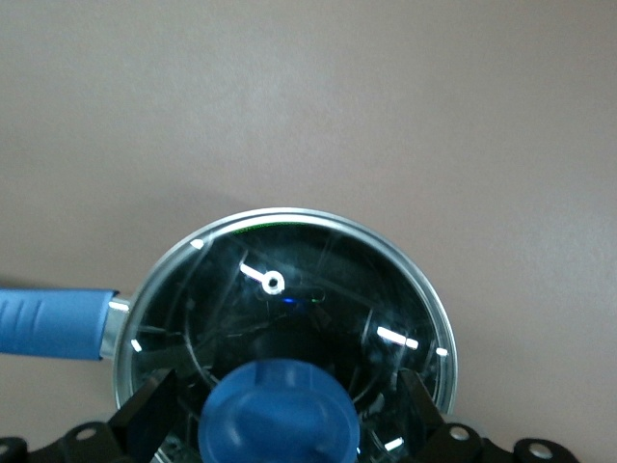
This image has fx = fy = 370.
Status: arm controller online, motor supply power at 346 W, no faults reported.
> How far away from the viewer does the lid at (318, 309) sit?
~177 mm.
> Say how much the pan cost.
Can't tell its price from a photo.
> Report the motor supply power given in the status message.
The motor supply power is 346 W.
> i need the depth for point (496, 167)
~259 mm.
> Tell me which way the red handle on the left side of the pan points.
The handle is blue, and it points left.
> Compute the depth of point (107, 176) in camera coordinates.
~253 mm.
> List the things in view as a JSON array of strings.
["pan", "glass lid", "lid knob", "pan handle", "gripper fingers", "plain surface"]
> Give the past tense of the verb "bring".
It's "brought".
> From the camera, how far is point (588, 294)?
~270 mm.
